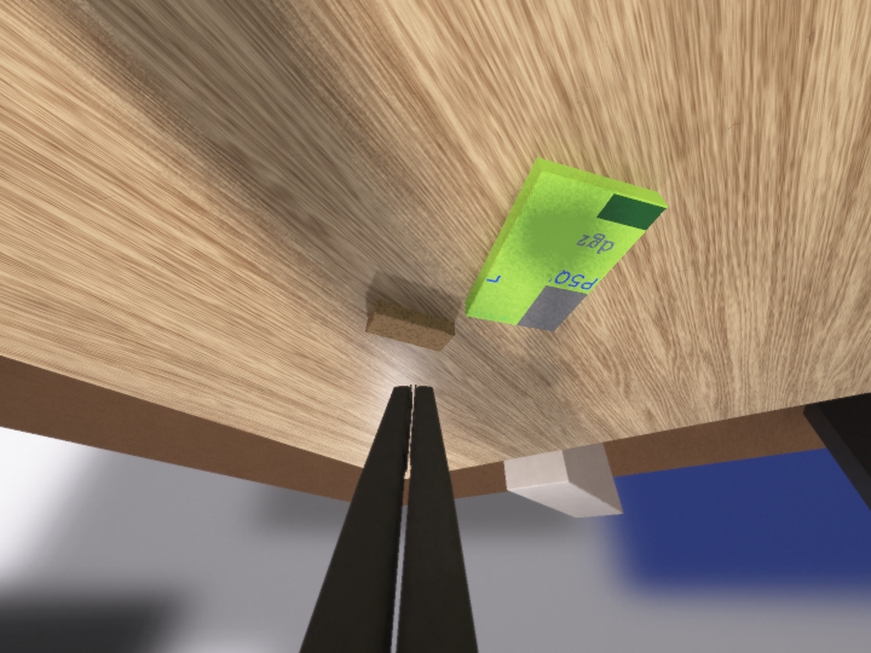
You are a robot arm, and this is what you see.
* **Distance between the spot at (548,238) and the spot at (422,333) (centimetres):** 11.1 cm
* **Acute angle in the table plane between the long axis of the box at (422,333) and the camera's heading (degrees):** 65°
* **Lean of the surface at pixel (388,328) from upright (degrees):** 90°
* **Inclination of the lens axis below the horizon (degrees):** 38°
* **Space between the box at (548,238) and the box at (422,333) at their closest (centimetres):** 2.4 cm
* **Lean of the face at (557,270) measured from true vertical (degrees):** 90°
